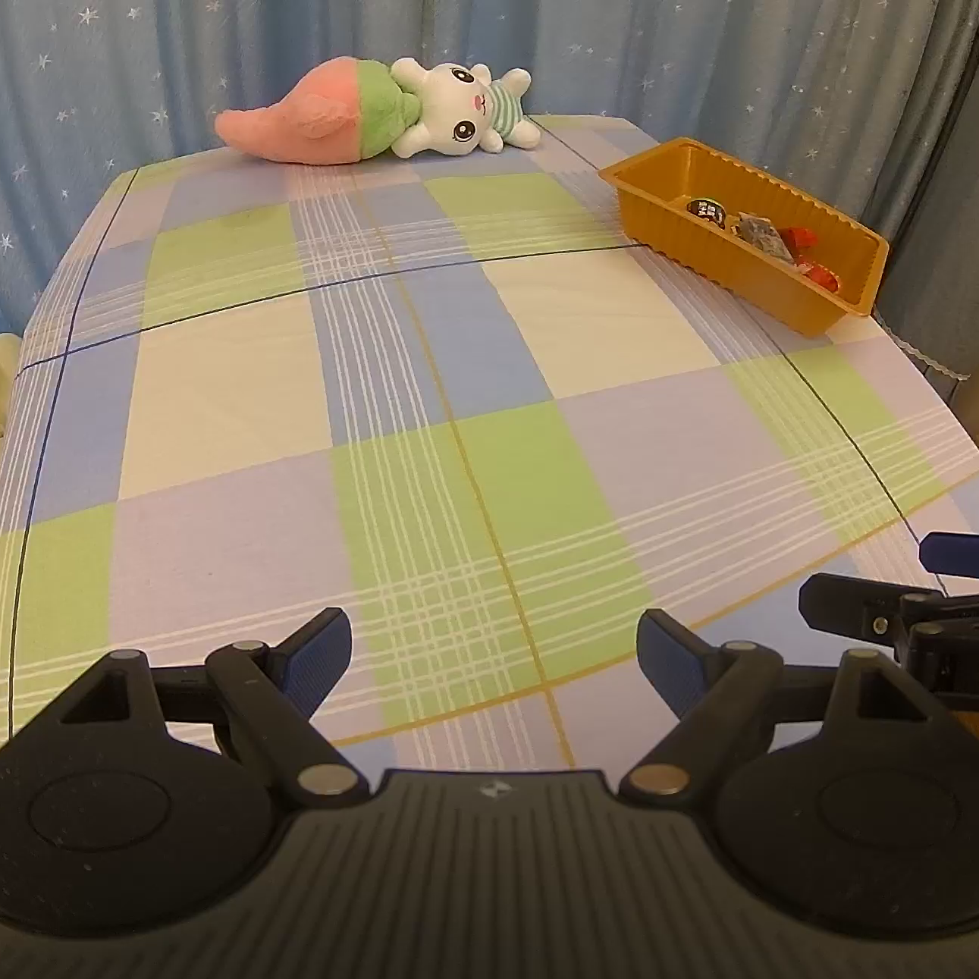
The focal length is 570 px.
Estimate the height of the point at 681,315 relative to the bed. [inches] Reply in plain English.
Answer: Its height is 0.0 inches.
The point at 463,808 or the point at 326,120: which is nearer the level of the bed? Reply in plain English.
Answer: It's the point at 326,120.
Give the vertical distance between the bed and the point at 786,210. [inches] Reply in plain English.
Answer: It's 1.8 inches up.
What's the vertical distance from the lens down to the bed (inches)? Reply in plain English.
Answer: The camera is at 10.5 inches.
